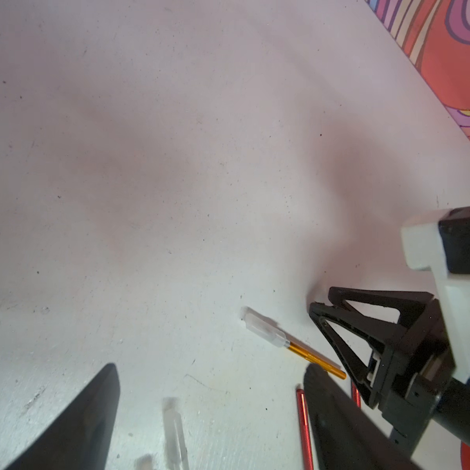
Question: how far is the translucent whitish cap away from the gripper tips
Answer: Around 134 mm

